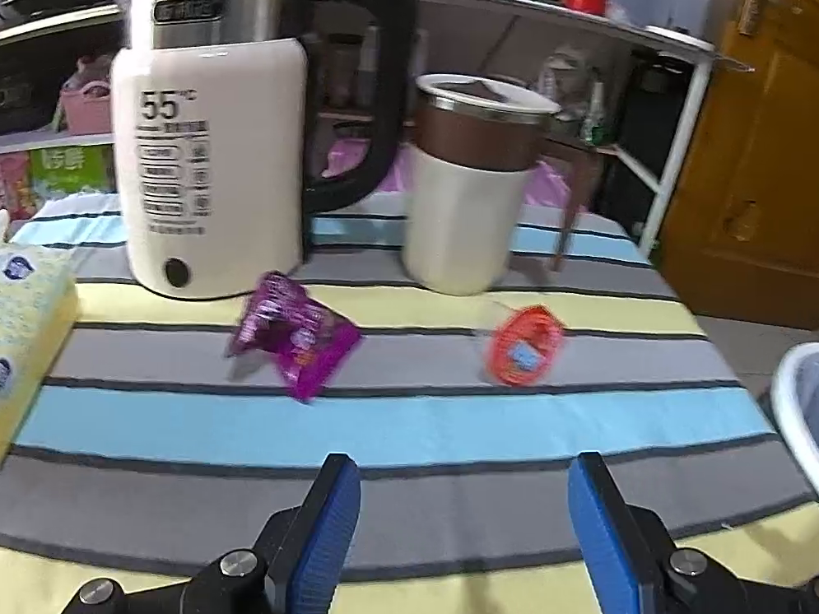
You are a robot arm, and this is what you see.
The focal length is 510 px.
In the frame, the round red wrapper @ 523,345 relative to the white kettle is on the right.
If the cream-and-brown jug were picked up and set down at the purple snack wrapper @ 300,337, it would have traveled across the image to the left.
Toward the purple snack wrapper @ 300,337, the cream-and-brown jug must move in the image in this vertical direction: down.
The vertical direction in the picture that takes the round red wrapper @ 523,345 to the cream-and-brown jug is up.
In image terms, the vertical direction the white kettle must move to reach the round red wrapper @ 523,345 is down.
